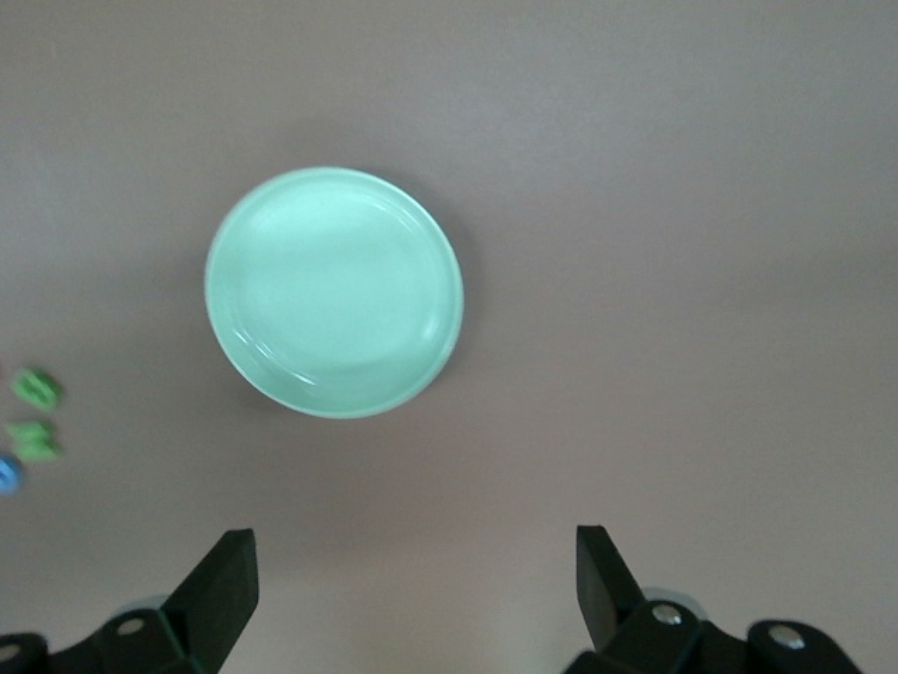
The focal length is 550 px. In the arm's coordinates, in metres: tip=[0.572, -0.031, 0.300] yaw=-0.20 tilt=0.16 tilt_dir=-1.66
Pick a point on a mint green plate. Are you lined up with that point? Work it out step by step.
Mint green plate: pixel (334, 298)
Where the gripper would land: (428, 316)
Error right in the image ≈ -0.077 m
Error up in the image ≈ 0.016 m
Image right, in the arm's axes = (cos(yaw), sin(yaw)) = (cos(-0.20), sin(-0.20)) = (0.980, -0.199)
Image up, in the arm's axes = (-sin(yaw), cos(yaw)) = (0.199, 0.980)
Move = error right × image right + error up × image up = -0.077 × (0.980, -0.199) + 0.016 × (0.199, 0.980) = (-0.072, 0.031) m
Goal = tip + move = (0.572, -0.031) + (-0.072, 0.031) = (0.500, 0.000) m
Distance to move = √((-0.072)² + 0.031²) = 0.078 m
Lined up (within 0.02 m)? 0.078 ≥ 0.02, so no
